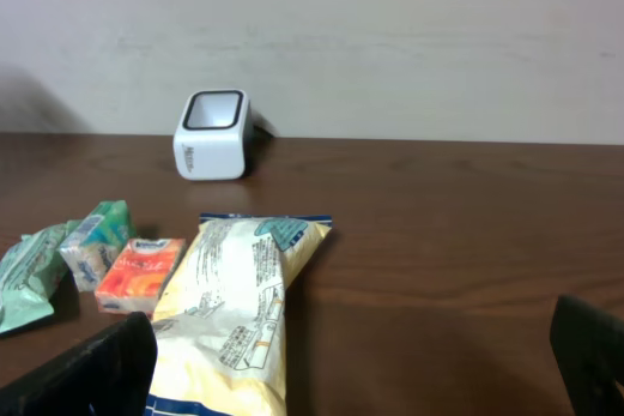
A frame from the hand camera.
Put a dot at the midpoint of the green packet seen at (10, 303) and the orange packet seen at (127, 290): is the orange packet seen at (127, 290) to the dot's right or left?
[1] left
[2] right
2

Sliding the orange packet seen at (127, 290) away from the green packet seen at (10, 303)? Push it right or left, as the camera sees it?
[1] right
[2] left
1

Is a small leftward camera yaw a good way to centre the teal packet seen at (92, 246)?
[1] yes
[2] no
1

